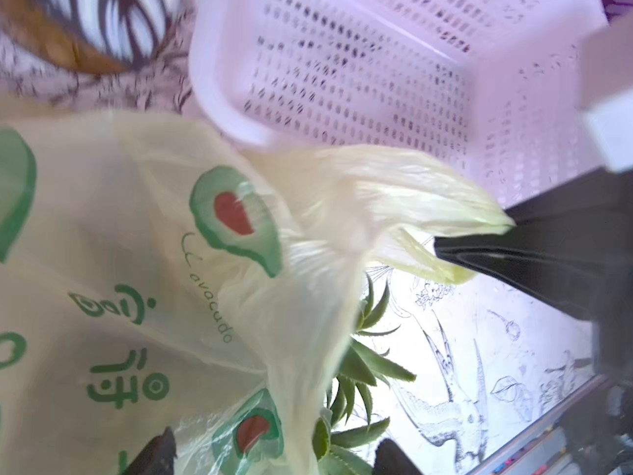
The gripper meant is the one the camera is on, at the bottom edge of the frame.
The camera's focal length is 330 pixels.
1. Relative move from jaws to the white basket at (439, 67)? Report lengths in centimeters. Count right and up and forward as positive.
+19, +11, +37
